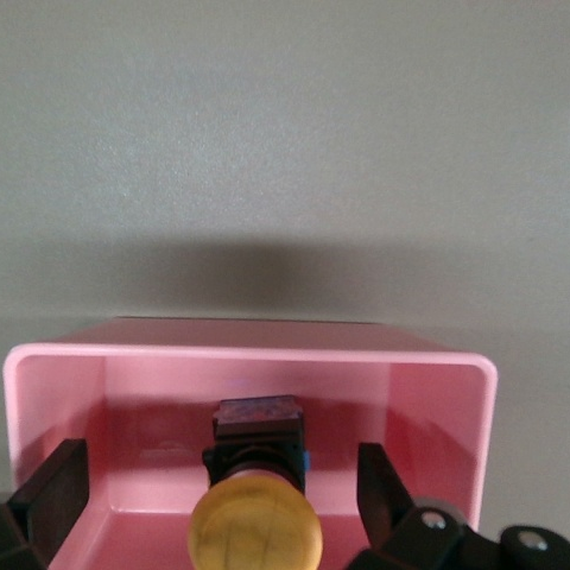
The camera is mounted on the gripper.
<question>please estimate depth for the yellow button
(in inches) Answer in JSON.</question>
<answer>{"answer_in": 5.0}</answer>
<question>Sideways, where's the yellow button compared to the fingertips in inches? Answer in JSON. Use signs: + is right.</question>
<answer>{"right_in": 0.4}</answer>
